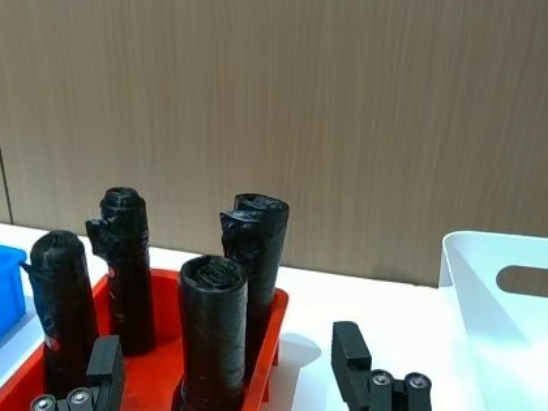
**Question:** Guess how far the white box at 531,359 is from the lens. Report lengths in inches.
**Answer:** 20.2

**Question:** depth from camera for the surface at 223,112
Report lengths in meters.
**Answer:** 0.592

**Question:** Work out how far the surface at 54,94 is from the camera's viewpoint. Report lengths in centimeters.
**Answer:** 62.8

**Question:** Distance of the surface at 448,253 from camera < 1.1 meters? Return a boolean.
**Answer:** True

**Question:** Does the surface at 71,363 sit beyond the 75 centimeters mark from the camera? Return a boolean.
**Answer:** False

